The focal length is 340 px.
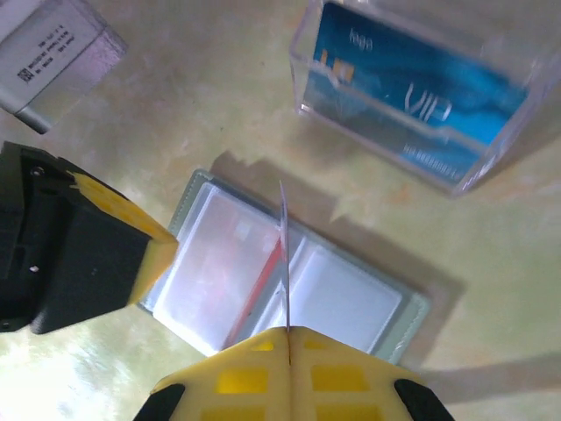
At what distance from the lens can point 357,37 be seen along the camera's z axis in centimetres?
15.2

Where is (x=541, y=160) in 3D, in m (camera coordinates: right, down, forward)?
(0.127, -0.025, 0.166)

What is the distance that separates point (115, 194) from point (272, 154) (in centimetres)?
9.1

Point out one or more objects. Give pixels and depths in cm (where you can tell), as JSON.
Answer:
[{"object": "blue VIP card", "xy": [412, 92], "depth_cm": 15.2}, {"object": "clear tray", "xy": [301, 83]}]

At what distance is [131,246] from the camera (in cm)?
14.6

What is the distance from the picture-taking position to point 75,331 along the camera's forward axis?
259mm

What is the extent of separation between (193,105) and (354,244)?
0.14m

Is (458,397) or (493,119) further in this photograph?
(458,397)

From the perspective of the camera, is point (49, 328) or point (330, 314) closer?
point (49, 328)

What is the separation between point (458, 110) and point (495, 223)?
65 millimetres

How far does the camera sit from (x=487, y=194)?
17.3 centimetres

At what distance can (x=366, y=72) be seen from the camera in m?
0.16

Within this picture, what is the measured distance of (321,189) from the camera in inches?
7.88

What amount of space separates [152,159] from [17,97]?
0.13 m

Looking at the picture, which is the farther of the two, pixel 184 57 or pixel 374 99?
pixel 184 57

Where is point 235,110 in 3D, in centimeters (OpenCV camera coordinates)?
(-3.0, -6.4, 21.7)

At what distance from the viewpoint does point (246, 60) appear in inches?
8.46

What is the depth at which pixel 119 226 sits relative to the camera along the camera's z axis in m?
0.14
